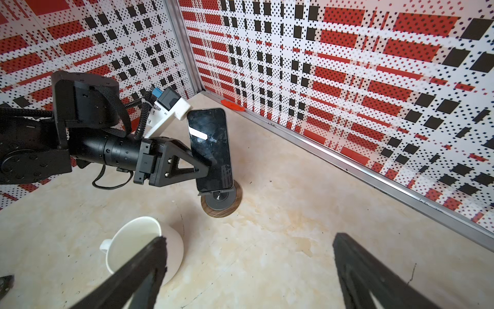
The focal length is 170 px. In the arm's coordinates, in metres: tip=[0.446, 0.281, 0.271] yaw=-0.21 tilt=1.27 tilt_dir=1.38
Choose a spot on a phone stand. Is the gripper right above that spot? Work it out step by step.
Phone stand: at (220, 203)
Going straight down, the gripper lands: below the picture
Error right in the picture ≈ -0.077 m
Error up in the picture ≈ 0.168 m
Picture right, in the arm's axes = (cos(yaw), sin(yaw)) = (cos(-0.21), sin(-0.21)) = (0.978, -0.208)
Picture up, in the arm's axes = (-sin(yaw), cos(yaw)) = (0.208, 0.978)
Move = error right · picture right + error up · picture up = -0.077 · (0.978, -0.208) + 0.168 · (0.208, 0.978) = (-0.040, 0.180) m
Target = tip + move = (0.446, 0.281) + (-0.040, 0.180) = (0.406, 0.461) m
Length of the move = √((-0.040)² + 0.180²) = 0.184 m
Lined up (within 0.02 m)? 0.184 ≥ 0.02, so no
